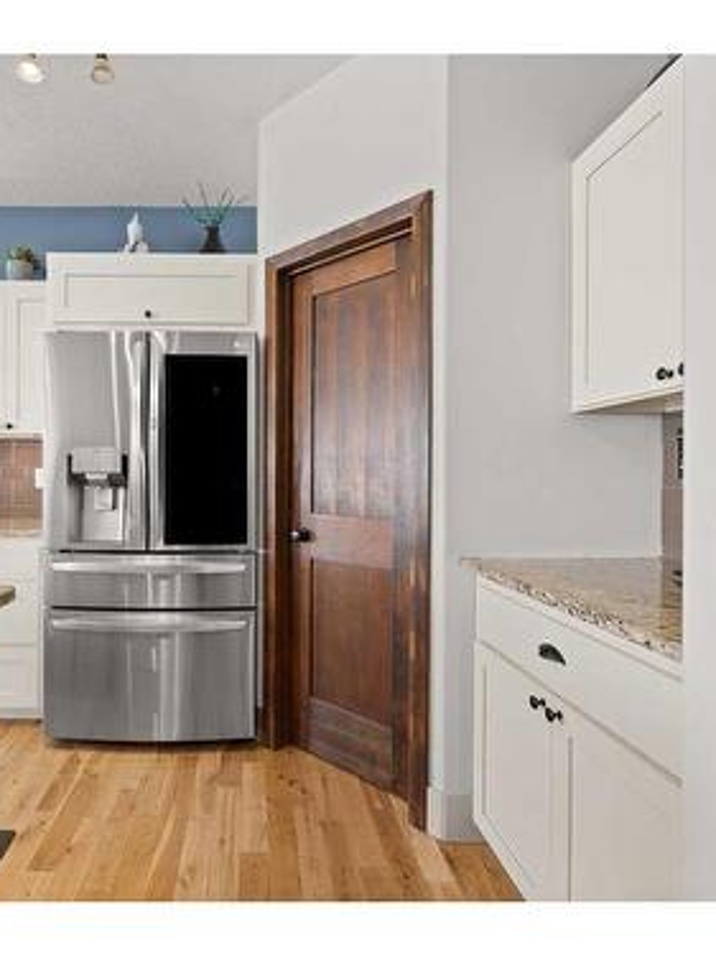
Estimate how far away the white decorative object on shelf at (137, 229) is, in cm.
408.6
